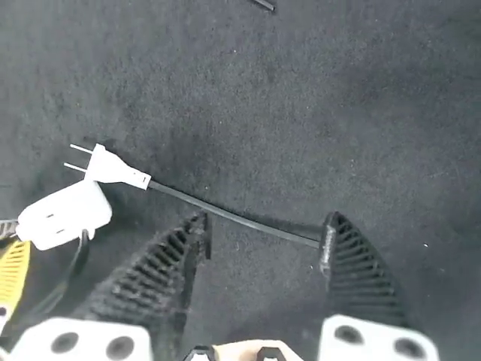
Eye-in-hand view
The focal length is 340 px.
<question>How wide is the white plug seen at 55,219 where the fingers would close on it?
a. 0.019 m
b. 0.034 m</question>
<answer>b.</answer>
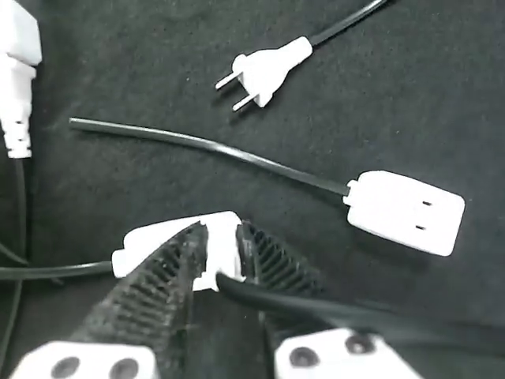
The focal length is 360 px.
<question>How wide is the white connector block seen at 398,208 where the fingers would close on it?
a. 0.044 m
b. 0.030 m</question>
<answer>b.</answer>
